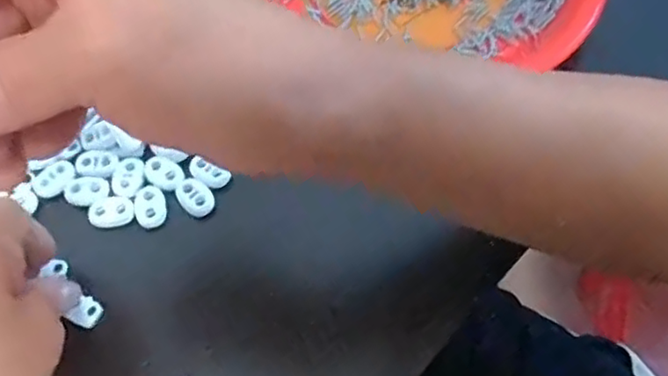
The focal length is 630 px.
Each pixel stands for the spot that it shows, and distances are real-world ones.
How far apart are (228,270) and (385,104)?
159mm

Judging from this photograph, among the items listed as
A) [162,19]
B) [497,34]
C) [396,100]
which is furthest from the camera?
[497,34]

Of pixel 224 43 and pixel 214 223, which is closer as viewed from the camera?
pixel 224 43

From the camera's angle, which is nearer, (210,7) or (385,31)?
(210,7)

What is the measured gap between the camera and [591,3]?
349 mm

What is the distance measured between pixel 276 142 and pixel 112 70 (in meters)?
0.051

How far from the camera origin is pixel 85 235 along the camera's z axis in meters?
0.314

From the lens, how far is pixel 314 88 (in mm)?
178

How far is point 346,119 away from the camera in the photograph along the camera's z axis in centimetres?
18.6

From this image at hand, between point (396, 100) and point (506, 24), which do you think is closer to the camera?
point (396, 100)

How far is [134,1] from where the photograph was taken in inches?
6.18

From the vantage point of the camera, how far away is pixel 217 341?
0.306 m

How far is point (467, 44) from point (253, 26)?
21.9cm

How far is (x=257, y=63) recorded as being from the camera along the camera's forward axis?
17.1 centimetres

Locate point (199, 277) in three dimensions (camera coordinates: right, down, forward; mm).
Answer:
(-67, 45, 315)

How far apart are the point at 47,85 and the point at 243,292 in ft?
0.563

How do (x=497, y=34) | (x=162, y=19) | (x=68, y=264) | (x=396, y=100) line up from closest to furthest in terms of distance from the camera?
(x=162, y=19) < (x=396, y=100) < (x=68, y=264) < (x=497, y=34)

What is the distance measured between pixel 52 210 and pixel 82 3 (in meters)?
0.193

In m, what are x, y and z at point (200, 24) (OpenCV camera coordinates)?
(-0.035, -0.043, 0.163)

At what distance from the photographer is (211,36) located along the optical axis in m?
0.165

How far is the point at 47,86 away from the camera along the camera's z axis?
0.163 m

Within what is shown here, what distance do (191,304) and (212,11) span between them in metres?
0.184

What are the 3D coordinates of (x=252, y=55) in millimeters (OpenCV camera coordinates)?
(-22, -36, 170)
